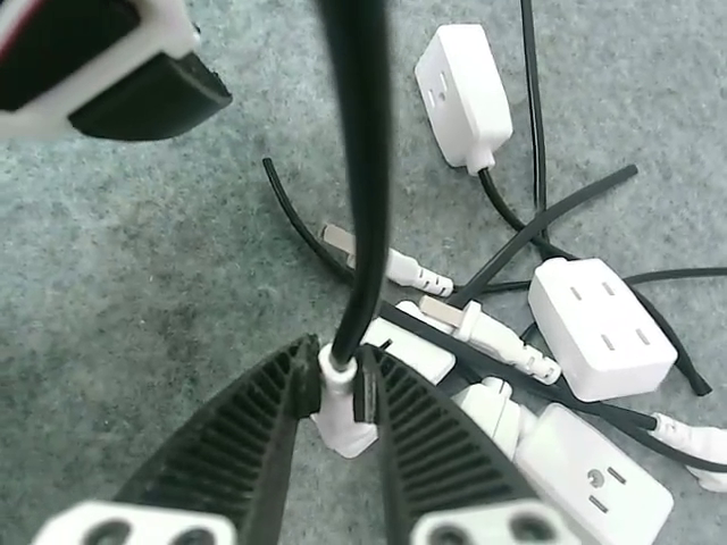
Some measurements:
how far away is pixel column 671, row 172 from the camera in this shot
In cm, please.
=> 25.2 centimeters
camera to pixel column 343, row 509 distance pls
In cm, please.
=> 17.7 centimeters
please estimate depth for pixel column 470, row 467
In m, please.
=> 0.088 meters
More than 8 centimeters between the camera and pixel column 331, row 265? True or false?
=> true
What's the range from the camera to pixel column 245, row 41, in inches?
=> 9.1 inches
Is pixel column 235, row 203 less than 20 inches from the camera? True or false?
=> true
